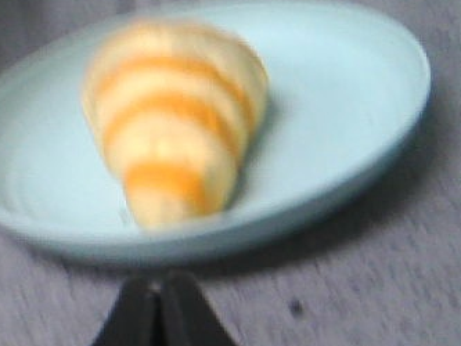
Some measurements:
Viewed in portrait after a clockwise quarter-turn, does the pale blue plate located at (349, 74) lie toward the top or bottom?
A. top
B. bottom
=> B. bottom
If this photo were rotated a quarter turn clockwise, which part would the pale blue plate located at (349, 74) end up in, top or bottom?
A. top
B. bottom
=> B. bottom
